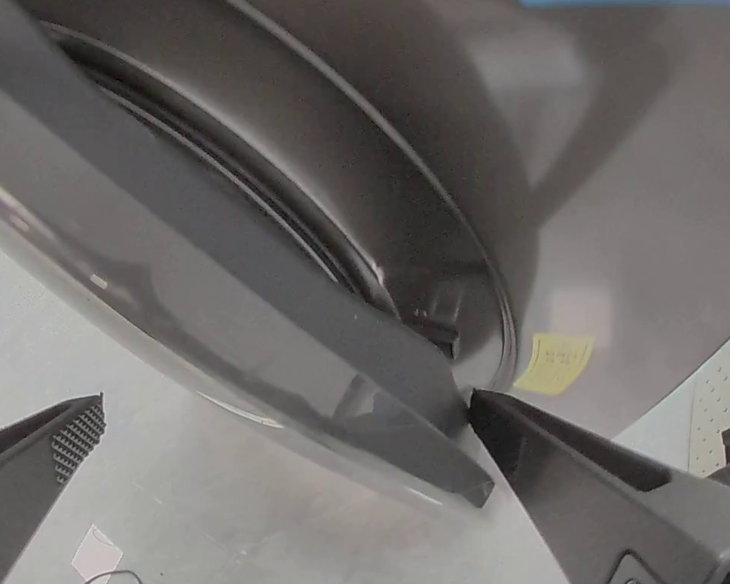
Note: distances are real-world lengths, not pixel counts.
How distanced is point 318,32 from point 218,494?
0.694 meters

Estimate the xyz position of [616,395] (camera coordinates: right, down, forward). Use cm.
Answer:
(9.8, 4.3, 14.6)

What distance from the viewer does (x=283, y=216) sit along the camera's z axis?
0.409 ft

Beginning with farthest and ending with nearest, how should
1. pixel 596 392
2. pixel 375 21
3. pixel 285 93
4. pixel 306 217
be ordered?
pixel 596 392, pixel 306 217, pixel 285 93, pixel 375 21

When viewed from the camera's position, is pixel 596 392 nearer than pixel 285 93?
No

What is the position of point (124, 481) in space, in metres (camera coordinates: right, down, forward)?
(-0.418, 0.376, 0.623)

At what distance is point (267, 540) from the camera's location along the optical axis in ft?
1.792

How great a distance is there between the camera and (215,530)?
1.848 ft

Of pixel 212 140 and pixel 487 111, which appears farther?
pixel 212 140

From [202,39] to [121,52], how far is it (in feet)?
0.111

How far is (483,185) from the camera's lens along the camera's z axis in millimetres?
77

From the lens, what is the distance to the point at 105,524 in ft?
1.903

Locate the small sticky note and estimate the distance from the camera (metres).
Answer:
(552, 365), 0.137 metres

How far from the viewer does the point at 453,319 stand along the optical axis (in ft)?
0.469

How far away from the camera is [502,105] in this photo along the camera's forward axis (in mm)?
60

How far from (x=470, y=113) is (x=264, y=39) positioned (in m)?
0.042

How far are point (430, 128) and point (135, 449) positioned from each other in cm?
80.8

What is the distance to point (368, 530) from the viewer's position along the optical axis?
536 mm
